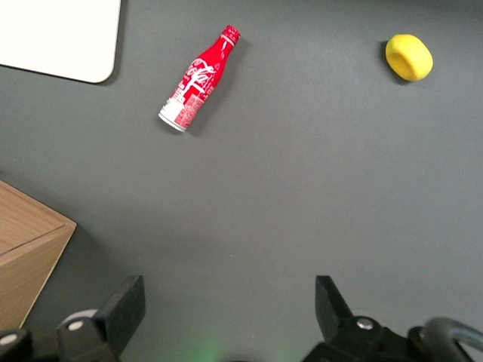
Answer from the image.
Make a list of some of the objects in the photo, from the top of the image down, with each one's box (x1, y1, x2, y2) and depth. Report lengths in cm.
1. red bottle: [158, 25, 240, 132]; 45.9 cm
2. yellow lemon: [386, 34, 433, 81]; 46.7 cm
3. wooden box: [0, 181, 76, 331]; 43.9 cm

